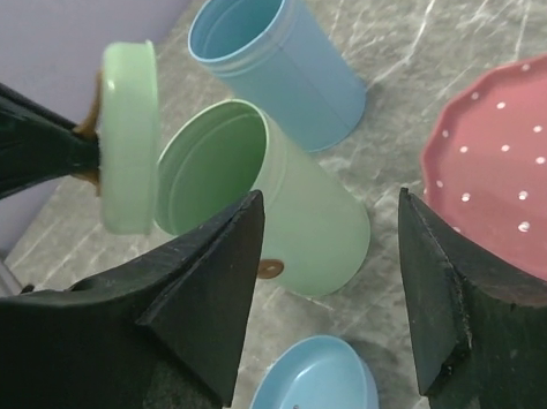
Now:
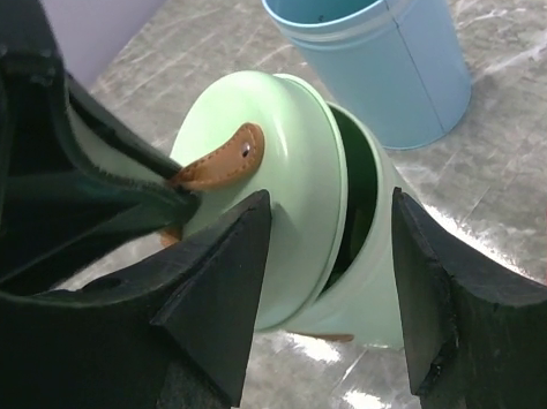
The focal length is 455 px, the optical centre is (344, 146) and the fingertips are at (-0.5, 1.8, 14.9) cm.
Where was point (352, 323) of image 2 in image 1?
[283, 250]
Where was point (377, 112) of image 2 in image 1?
[294, 122]
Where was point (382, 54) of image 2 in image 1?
[277, 71]
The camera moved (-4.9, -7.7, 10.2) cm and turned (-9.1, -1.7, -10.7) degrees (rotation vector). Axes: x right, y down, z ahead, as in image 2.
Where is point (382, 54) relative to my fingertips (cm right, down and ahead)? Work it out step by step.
In image 1: (277, 71)
Lens distortion: small
With the camera's turn undone = (277, 71) rotated by (9.1, 1.7, 10.7) degrees = (311, -16)
Shift in x = 311 - 382 = -71 px
Pixels from centre = 311 - 344 = -33 px
Depth = (focal length * move right - pixels from centre * move ahead) / shift = (455 * (-4.9) - (-33) * 10.2) / (-71) = (-2229.5 - (-336.6)) / (-71) = -1892.9 / (-71) = 26.7 cm
Right of the camera = (x - centre x) * depth / focal length = (382 - 344) * 26.7 / 455 = 2.2 cm
Down from the camera = (y - centre y) * depth / focal length = (54 - 146) * 26.7 / 455 = -5.4 cm
Offset = (right, down, depth) - fingertips = (2.2, -5.4, 26.7) - (-0.5, 1.8, 14.9) = (2.7, -7.2, 11.8) cm
Is that point where the fingertips would close? no
